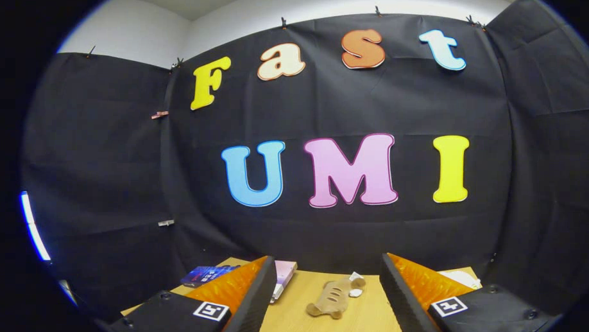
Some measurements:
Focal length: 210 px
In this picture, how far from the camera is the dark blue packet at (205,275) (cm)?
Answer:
72.2 cm
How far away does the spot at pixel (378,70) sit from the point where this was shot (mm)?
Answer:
759 mm
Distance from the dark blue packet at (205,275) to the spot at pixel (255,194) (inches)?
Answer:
19.1 in
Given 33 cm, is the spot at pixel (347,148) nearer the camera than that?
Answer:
no
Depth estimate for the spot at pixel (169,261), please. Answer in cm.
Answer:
99.5 cm
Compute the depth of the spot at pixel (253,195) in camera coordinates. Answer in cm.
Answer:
95.2 cm
